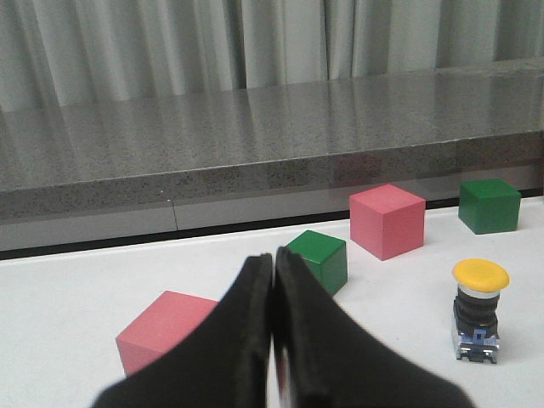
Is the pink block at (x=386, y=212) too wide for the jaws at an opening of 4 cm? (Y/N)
Y
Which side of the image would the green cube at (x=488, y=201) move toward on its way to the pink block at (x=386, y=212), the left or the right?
left
